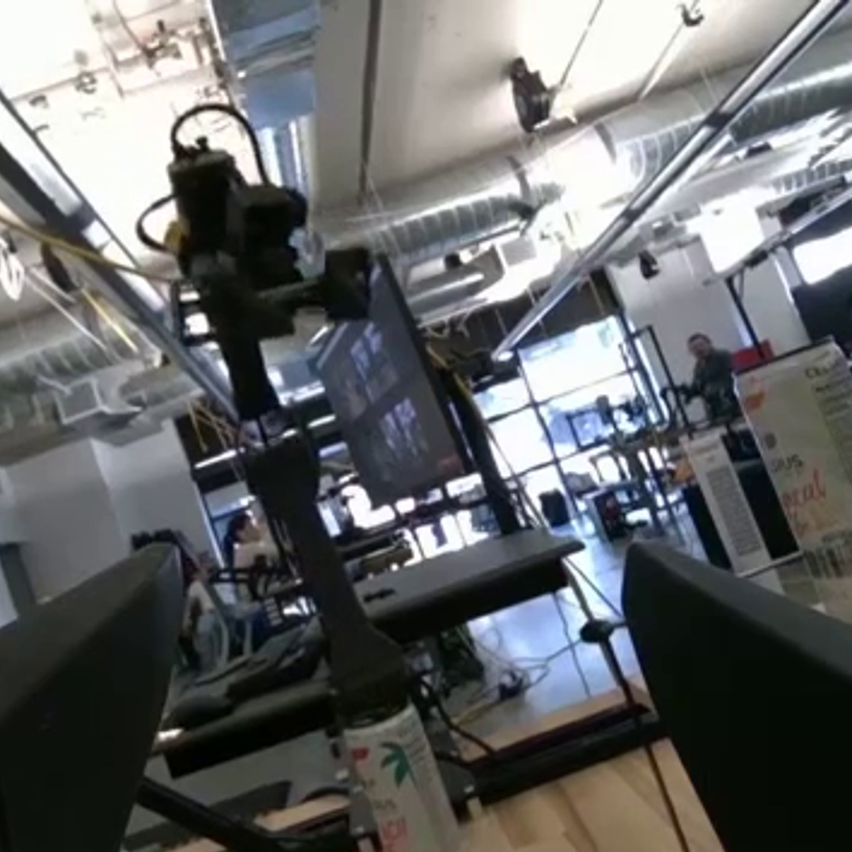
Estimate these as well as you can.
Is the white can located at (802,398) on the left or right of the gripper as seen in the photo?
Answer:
Right.
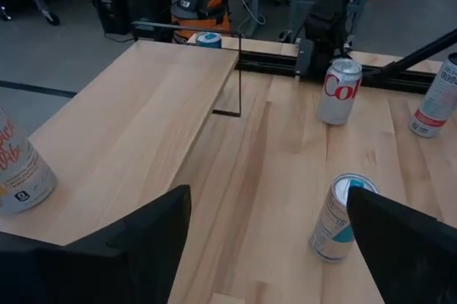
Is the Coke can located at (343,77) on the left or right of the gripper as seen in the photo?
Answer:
Right.
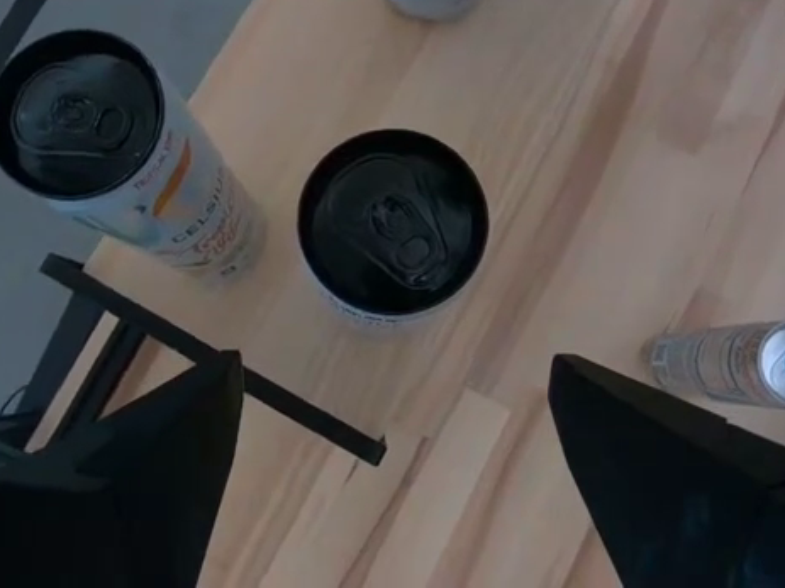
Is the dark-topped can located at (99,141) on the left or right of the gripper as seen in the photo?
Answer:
Left.
